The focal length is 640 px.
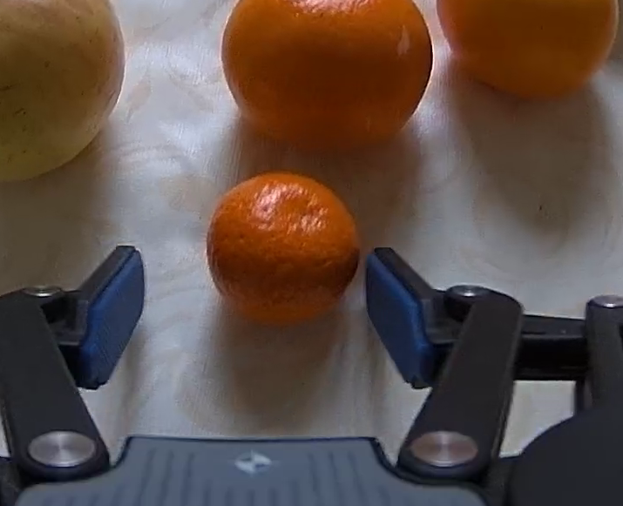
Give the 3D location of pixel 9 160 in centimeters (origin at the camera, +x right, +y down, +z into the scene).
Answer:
(-7.6, -2.1, 15.1)

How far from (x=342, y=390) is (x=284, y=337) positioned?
21 millimetres

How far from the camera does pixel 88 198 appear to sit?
0.18m

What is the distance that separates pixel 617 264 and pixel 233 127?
122 millimetres

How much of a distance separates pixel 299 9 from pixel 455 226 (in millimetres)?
74

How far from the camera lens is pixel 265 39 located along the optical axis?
0.16 meters

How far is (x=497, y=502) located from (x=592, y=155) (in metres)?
0.16

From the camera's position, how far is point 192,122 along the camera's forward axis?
190mm

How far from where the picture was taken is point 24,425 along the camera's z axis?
64mm

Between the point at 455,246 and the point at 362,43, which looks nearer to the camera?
the point at 362,43

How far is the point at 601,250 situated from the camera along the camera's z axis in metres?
0.18

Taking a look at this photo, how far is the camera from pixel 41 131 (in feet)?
0.48

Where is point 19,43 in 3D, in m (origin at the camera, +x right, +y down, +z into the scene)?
(-0.068, -0.047, 0.134)

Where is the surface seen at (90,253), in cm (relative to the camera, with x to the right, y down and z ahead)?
(-6.1, 0.1, 17.4)

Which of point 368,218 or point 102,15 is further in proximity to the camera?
point 368,218

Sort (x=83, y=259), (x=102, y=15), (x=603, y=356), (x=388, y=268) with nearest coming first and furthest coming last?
1. (x=603, y=356)
2. (x=388, y=268)
3. (x=102, y=15)
4. (x=83, y=259)

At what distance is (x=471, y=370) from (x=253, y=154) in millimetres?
122

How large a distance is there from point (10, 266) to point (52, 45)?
67 millimetres

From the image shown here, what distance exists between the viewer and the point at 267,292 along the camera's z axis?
0.491 feet

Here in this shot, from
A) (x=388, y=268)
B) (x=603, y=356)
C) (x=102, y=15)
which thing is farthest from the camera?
(x=102, y=15)

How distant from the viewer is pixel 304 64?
15.8cm

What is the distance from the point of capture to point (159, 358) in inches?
6.46

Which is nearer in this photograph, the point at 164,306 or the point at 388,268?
the point at 388,268
